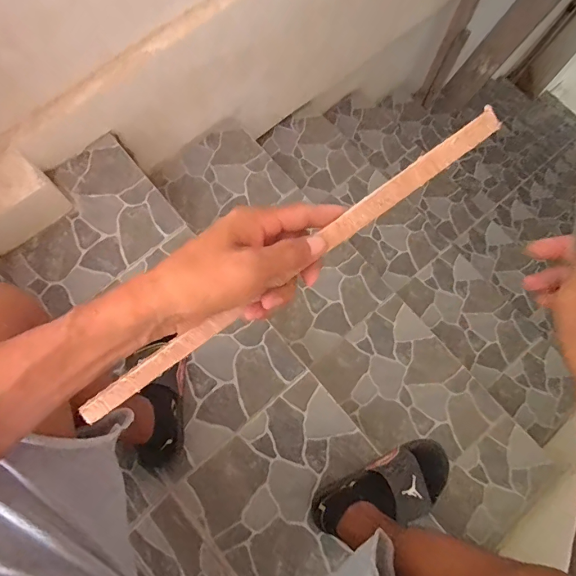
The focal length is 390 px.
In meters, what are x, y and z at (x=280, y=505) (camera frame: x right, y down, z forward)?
(-0.013, 0.391, 0.703)

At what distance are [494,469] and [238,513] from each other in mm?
603

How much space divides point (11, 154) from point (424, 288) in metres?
1.082

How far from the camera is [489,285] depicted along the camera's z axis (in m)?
1.198

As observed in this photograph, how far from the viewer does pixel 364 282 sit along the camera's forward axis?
3.299 ft

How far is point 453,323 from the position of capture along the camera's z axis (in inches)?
46.53

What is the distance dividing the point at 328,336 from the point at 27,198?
701 millimetres

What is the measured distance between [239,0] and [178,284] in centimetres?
86.4

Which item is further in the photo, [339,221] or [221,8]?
[221,8]

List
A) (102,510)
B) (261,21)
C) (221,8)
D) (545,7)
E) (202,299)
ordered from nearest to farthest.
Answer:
1. (202,299)
2. (102,510)
3. (221,8)
4. (261,21)
5. (545,7)

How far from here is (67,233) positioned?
80.3 centimetres

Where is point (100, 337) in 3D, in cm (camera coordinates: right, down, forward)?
(-11.8, 3.1, 24.6)

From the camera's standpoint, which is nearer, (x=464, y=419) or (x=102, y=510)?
(x=102, y=510)

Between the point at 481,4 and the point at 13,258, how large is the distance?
2155 millimetres

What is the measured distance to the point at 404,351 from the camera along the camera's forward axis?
970 millimetres

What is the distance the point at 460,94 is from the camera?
6.409ft

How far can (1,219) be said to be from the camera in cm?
73.0

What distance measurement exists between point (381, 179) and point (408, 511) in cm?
95.8

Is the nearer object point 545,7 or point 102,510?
point 102,510

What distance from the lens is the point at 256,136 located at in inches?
49.74

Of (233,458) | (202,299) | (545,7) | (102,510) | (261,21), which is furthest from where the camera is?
(545,7)

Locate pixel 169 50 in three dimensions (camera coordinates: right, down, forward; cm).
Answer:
(-24.9, -49.6, 81.8)

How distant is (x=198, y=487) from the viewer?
28.15 inches
